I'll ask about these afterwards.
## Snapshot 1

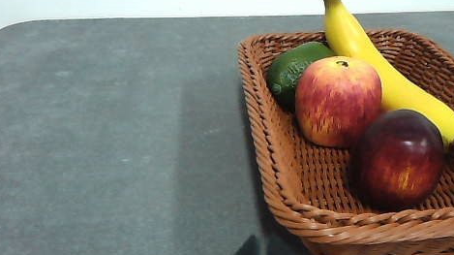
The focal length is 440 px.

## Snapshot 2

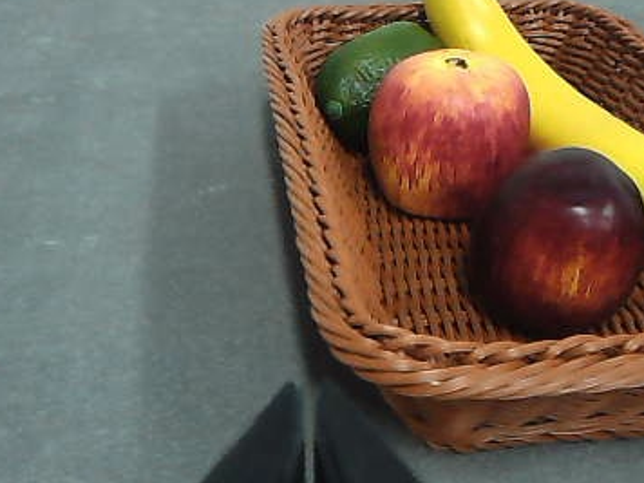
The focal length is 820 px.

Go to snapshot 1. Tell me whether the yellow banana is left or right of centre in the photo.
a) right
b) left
a)

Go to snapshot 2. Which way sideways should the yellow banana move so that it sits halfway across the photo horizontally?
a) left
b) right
a)

